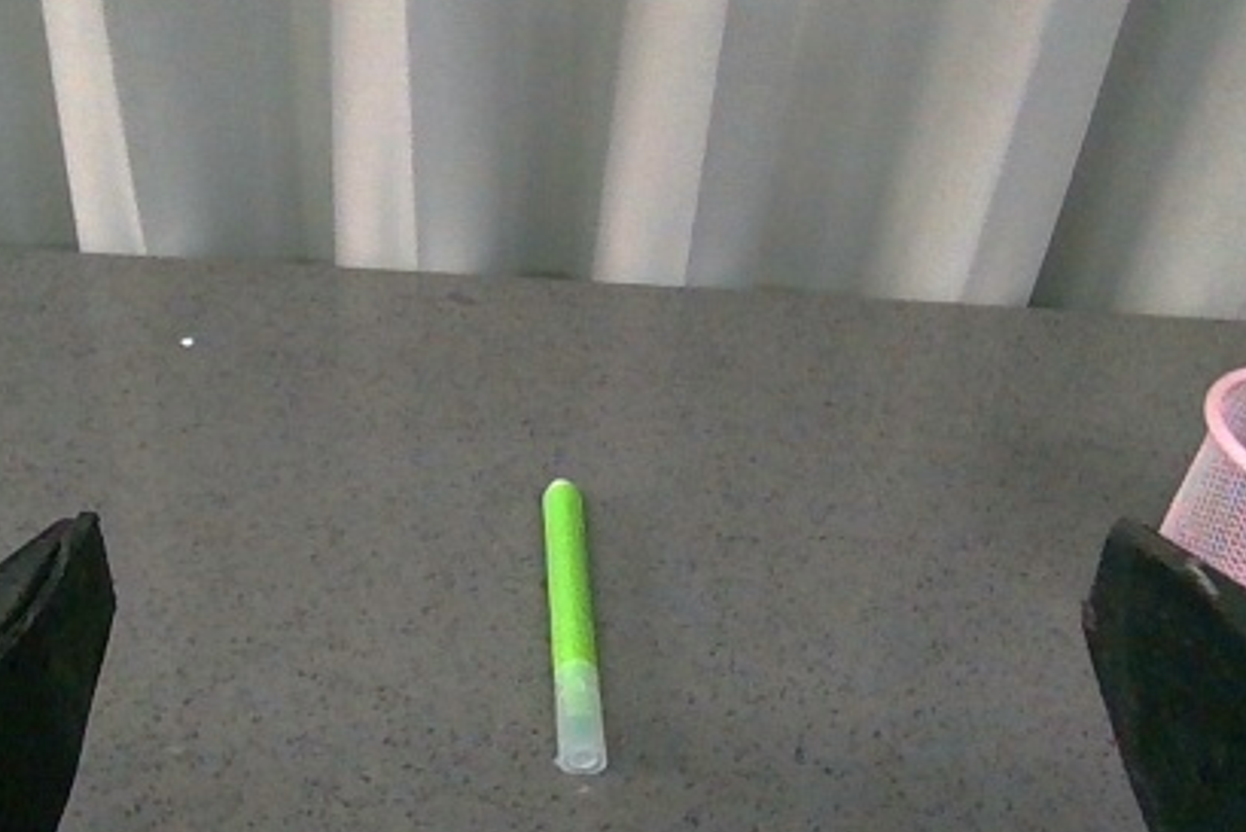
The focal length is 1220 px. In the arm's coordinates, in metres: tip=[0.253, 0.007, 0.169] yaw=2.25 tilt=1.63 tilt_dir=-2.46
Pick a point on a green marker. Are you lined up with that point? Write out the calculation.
Green marker: at (577, 662)
Where the gripper would land if lowered straight down: below the image
Gap right in the image: about 0.034 m
Gap up in the image: about 0.245 m
Image right, in the arm's axes = (cos(yaw), sin(yaw)) = (cos(2.25), sin(2.25)) = (-0.628, 0.778)
Image up, in the arm's axes = (-sin(yaw), cos(yaw)) = (-0.778, -0.628)
Move = gap right * image right + gap up * image up = 0.034 * (-0.628, 0.778) + 0.245 * (-0.778, -0.628) = (-0.212, -0.127) m
Goal = tip + move = (0.253, 0.007) + (-0.212, -0.127) = (0.041, -0.120) m
Distance to move = sqrt((-0.212)^2 + (-0.127)^2) = 0.247 m
Lined up (within 0.02 m)? 0.247 >= 0.02, so no
